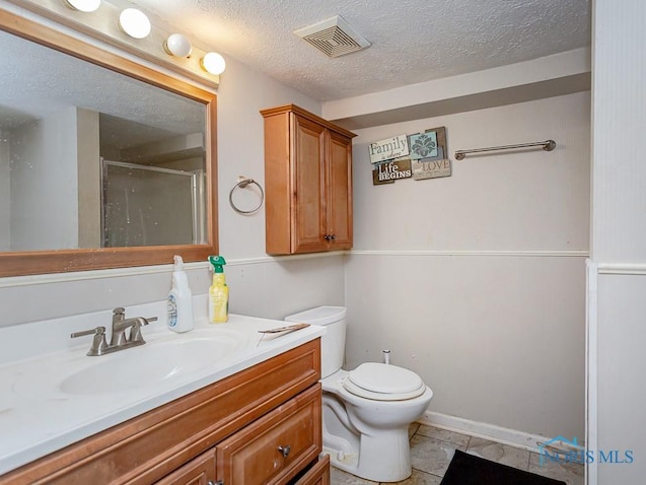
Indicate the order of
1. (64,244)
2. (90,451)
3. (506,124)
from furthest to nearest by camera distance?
(506,124) → (64,244) → (90,451)

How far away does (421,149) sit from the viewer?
2401mm

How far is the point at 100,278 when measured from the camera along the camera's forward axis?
1.27 meters

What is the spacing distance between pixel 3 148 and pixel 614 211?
1767 mm

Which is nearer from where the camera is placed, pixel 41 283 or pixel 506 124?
pixel 41 283

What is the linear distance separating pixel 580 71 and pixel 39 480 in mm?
2374

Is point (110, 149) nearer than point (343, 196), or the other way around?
point (110, 149)

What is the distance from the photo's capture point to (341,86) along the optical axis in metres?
2.22

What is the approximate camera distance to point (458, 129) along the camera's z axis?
2.31 m

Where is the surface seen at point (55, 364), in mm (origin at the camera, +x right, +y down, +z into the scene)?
(-745, 340, 1060)

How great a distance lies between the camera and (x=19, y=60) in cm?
110

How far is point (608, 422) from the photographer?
116cm

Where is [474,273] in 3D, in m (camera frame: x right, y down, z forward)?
(0.90, 0.18, 2.28)

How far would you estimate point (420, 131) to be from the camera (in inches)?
94.9

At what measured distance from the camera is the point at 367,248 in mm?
2641

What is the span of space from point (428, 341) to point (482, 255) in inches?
25.2

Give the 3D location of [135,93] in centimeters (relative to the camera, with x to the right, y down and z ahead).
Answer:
(-70, -55, 142)

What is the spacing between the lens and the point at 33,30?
112 centimetres

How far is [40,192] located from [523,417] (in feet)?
8.23

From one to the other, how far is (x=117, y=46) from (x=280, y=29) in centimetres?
63

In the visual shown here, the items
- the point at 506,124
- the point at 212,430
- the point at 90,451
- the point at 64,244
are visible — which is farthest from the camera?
the point at 506,124

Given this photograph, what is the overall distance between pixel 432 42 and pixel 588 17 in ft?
1.98

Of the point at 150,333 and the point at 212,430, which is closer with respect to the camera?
the point at 212,430
